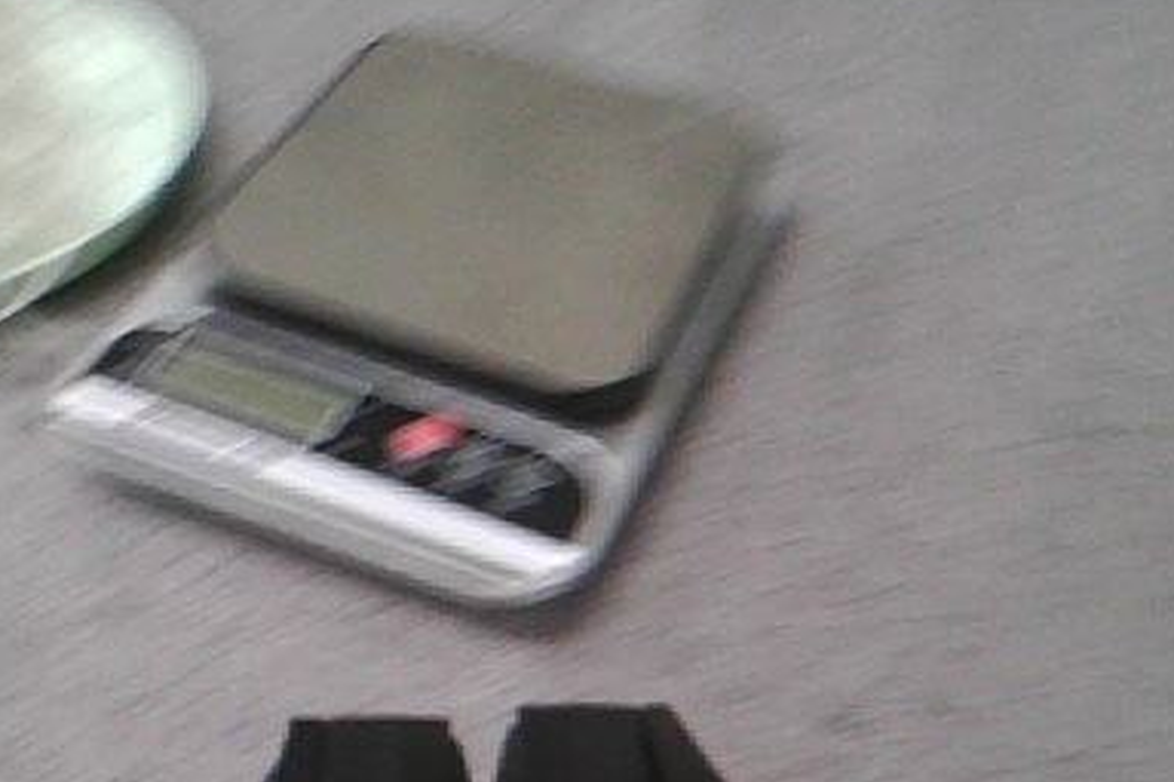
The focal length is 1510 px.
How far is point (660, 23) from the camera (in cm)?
59.0
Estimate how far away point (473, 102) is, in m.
0.470
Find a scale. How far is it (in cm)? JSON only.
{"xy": [418, 360], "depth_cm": 39.8}
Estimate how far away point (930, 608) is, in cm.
37.9
